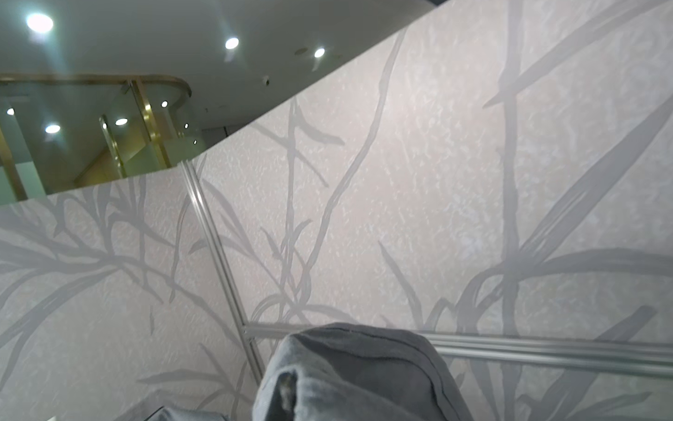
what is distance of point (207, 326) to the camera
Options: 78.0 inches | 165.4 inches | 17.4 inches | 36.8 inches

36.8 inches

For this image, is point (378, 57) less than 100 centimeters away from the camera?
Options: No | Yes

Yes

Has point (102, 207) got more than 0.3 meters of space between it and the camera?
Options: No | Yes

Yes

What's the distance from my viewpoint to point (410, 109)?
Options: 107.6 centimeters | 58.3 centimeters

58.3 centimeters

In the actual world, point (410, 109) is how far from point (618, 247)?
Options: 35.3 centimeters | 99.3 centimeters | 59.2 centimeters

35.3 centimeters

